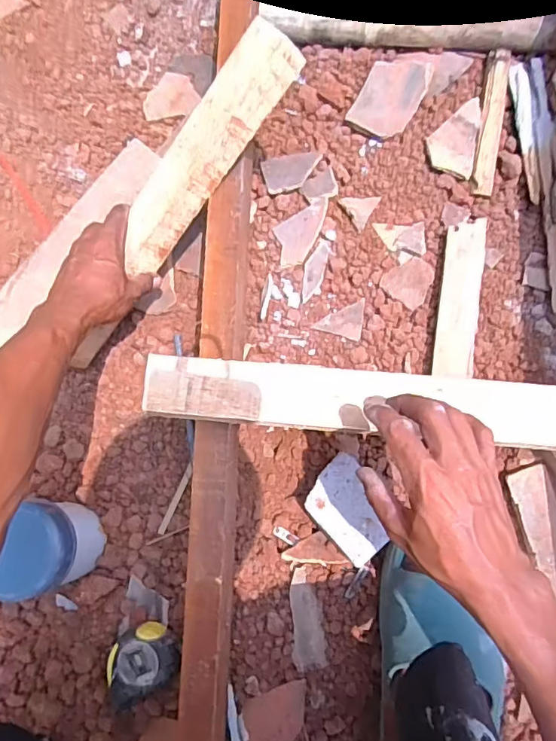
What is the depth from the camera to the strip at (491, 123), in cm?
63.4
